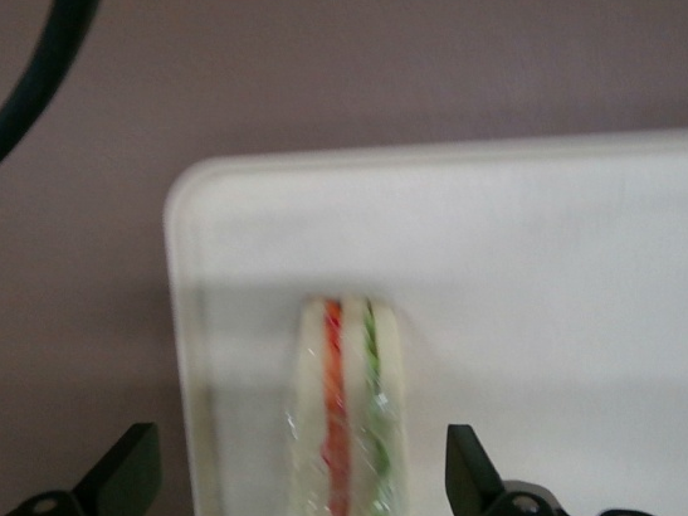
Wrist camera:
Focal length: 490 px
Guess how far the cream-beige tray seen at column 567, row 281 is from the lens.

24.6 centimeters

Which has the larger distance to the camera, pixel column 177, row 278 or the sandwich seen at column 346, row 444?

pixel column 177, row 278

Less than 46 centimeters from the camera: is that where pixel column 449, row 72 is? Answer yes or no.

yes

distance camera pixel column 364, row 147

25.2 centimeters

